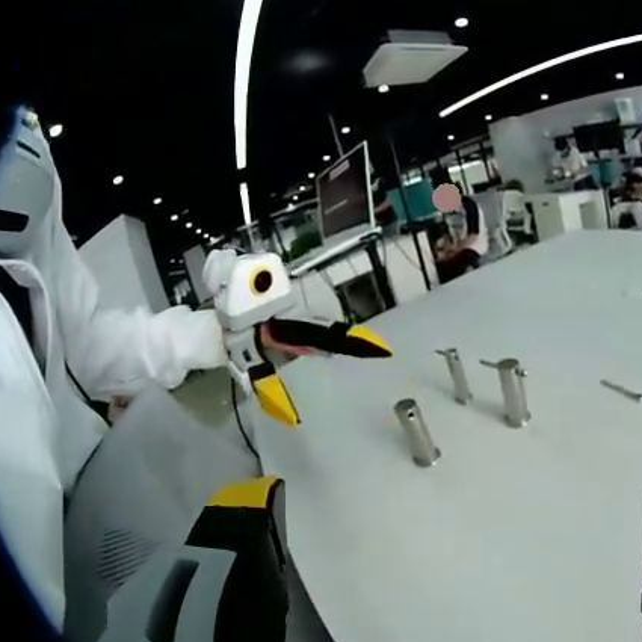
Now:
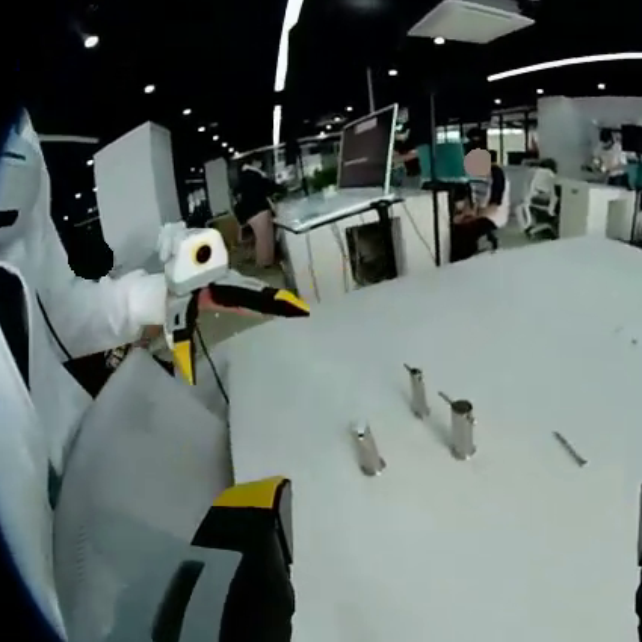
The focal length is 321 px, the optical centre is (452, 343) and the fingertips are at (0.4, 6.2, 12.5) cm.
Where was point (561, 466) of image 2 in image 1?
[620, 407]
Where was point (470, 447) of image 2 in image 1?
[524, 412]
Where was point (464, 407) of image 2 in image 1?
[510, 363]
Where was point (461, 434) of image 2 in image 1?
[512, 396]
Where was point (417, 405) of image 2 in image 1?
[458, 392]
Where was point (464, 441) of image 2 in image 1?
[517, 406]
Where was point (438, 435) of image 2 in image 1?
[488, 412]
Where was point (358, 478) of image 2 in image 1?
[414, 470]
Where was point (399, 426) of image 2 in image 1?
[445, 414]
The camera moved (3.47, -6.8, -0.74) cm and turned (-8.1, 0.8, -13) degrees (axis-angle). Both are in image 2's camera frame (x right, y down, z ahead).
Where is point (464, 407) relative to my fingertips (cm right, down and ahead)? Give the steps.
Same point in image 1: (510, 363)
Lens distortion: small
Corrected for the turn = (510, 363) rotated by (8.1, -0.8, 13) degrees = (504, 330)
Shift in y = 330 - 407 = -77 px
Pixels from centre = 330 - 343 = -13 px
Depth = (focal length * move down - pixels from centre * move ahead) / shift = (321 * (-6.8) - (-13) * (-0.74)) / (-77) = (-2182.8 - 9.62) / (-77) = -2192.42 / (-77) = 28.5 cm
Right of the camera = (x - centre x) * depth / focal length = (464 - 452) * 28.5 / 321 = 1.1 cm
Down from the camera = (y - centre y) * depth / focal length = (407 - 343) * 28.5 / 321 = 5.7 cm
Offset = (right, down, depth) - fingertips = (1.1, 5.7, 28.5) - (0.4, 6.2, 12.5) = (0.7, -0.5, 16.0) cm
Would closing now pinch that exact spot? no
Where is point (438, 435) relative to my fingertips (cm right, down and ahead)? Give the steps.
Same point in image 1: (488, 412)
Lens distortion: small
Corrected for the turn = (488, 412) rotated by (8.1, -0.8, 13) degrees = (472, 372)
Shift in y = 372 - 435 = -63 px
Pixels from centre = 372 - 343 = 29 px
Depth = (focal length * move down - pixels from centre * move ahead) / shift = (321 * (-6.8) - 29 * (-0.74)) / (-63) = (-2182.8 - (-21.46)) / (-63) = -2161.34 / (-63) = 34.3 cm
Right of the camera ≈ -1.5 cm
Down from the camera ≈ 10.1 cm
Offset = (right, down, depth) - fingertips = (-1.5, 10.1, 34.3) - (0.4, 6.2, 12.5) = (-1.9, 3.9, 21.8) cm
Would closing now pinch that exact spot? no
